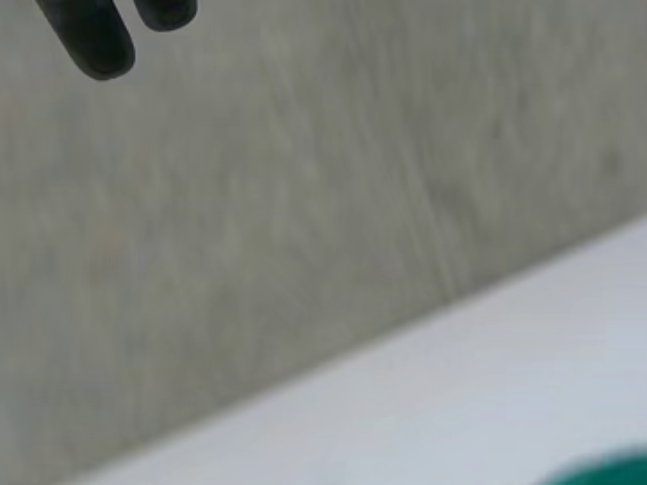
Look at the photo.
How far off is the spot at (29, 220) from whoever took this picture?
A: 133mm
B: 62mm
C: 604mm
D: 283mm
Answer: C
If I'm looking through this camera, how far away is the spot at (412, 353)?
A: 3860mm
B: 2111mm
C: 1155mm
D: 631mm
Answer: D
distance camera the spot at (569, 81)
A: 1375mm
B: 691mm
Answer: B
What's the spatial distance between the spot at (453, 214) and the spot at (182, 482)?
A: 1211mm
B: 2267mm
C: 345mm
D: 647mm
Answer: C
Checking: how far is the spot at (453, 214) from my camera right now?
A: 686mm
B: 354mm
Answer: A
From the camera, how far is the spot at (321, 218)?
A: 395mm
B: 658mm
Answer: B
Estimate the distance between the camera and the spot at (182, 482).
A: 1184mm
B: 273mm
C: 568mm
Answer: C
